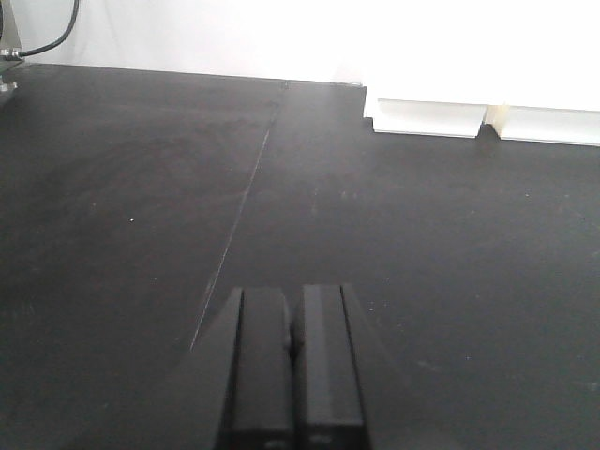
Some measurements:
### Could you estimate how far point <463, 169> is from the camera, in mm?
520 mm.

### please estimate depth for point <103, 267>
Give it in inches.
14.2 in.

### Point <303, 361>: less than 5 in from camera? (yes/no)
Yes.

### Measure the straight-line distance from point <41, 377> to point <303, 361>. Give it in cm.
25.5 cm.

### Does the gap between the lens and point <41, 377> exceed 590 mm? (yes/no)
No.

